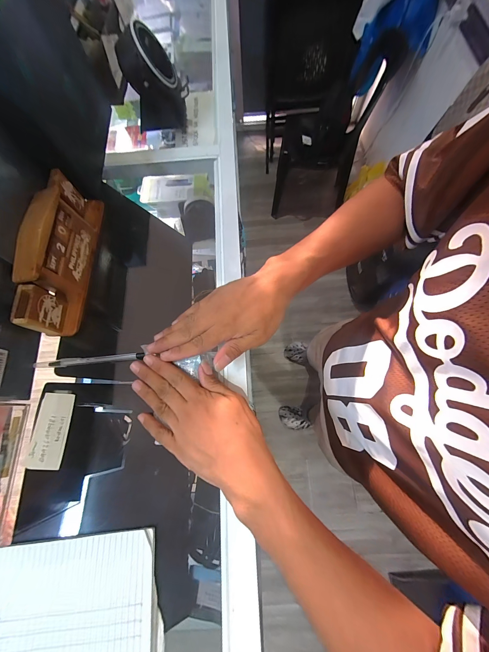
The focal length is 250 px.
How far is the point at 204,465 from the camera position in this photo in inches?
10.25

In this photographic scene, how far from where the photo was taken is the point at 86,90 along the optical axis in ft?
1.397

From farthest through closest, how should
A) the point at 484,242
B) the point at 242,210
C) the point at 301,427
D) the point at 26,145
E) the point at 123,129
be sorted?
the point at 242,210 → the point at 301,427 → the point at 123,129 → the point at 26,145 → the point at 484,242

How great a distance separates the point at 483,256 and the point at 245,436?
25.2 centimetres

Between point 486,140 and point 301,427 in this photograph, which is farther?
point 301,427

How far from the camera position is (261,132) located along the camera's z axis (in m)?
1.975

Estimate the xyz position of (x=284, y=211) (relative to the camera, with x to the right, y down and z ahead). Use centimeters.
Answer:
(28.2, -81.7, 181.2)

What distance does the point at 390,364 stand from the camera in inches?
11.06

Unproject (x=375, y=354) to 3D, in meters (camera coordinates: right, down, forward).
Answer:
(0.159, 0.035, 0.310)

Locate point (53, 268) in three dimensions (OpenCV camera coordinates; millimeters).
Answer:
(-253, -76, 338)

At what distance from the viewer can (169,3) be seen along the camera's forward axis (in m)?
1.158

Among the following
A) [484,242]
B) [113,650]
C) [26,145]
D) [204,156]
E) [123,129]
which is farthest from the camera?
[123,129]

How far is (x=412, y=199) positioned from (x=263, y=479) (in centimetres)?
34.8

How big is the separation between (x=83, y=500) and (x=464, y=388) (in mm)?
595

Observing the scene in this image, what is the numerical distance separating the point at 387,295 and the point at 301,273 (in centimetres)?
99.9

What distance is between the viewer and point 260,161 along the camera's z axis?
75.51 inches

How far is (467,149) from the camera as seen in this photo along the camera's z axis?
247 millimetres

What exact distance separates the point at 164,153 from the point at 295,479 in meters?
1.335

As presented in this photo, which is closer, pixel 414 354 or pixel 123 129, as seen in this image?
pixel 414 354

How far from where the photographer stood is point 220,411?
0.901ft

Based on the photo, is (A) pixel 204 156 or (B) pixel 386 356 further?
(A) pixel 204 156

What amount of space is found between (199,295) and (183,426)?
1.234ft

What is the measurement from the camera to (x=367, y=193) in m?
0.341
